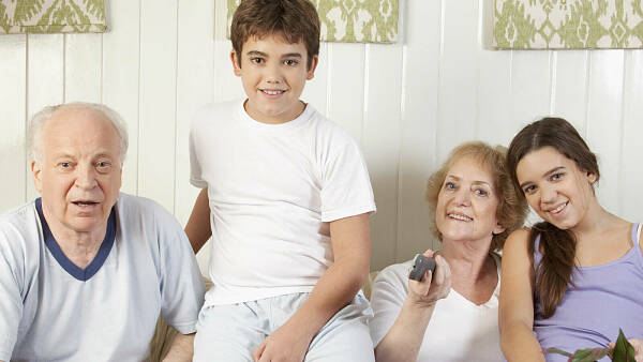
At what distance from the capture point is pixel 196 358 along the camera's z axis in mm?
1678

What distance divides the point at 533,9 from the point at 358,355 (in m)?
1.47

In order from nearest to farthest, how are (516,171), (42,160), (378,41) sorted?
(42,160)
(516,171)
(378,41)

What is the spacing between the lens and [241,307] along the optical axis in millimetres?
1778

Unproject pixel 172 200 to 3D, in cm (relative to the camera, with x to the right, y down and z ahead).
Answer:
(-56, 7, 264)

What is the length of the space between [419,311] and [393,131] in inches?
40.6

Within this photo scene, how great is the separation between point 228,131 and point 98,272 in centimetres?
51

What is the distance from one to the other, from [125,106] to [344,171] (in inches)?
43.7

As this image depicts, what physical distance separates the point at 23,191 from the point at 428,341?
63.7 inches

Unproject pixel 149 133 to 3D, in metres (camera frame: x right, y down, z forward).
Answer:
(-0.63, -0.18, 2.61)

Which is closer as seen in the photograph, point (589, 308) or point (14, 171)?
point (589, 308)

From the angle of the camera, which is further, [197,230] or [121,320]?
[197,230]

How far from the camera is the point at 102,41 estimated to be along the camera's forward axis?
2.57m

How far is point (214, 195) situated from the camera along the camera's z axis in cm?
193

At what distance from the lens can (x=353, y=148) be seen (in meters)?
1.87

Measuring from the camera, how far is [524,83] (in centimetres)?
257

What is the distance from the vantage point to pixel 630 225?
6.36 feet

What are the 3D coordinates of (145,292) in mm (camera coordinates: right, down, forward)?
(-426, 271, 1717)

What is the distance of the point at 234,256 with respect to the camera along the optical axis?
1.83 m

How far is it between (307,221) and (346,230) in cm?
11

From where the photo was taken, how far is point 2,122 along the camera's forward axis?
2619mm

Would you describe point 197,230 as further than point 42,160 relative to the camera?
Yes

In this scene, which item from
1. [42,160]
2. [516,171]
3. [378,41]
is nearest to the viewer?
[42,160]
